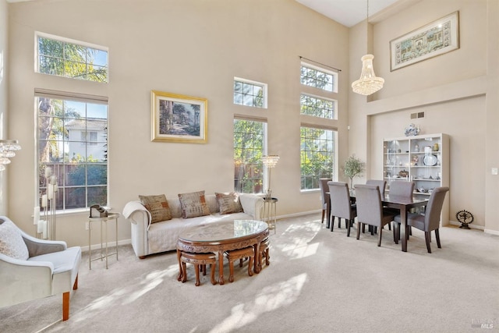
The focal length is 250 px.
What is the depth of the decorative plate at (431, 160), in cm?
568.8
